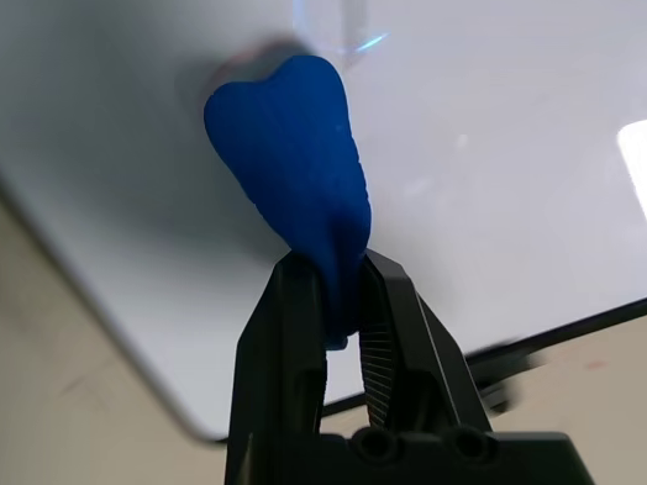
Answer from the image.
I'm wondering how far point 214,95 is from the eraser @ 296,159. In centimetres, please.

They're about 2.7 cm apart.

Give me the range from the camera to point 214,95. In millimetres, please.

About 122 mm.

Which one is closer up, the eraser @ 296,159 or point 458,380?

Going with point 458,380.

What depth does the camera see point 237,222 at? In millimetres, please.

I'd say 149 mm.

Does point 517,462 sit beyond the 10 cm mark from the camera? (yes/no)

no

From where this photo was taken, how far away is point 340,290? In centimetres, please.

About 12.2 cm from the camera.

